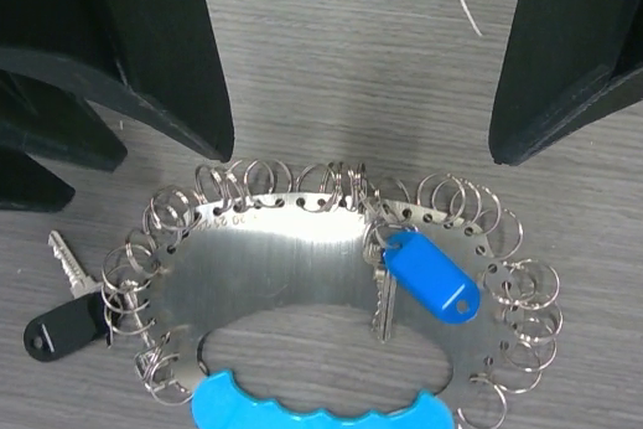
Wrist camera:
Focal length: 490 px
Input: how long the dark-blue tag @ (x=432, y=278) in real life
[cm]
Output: 5.0
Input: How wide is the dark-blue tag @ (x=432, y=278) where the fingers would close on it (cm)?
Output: 2.2
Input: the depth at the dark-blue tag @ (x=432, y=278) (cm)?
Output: 21.1
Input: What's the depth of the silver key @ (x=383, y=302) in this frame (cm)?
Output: 21.6
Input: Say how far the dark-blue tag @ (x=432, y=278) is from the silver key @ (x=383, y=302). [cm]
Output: 2.4
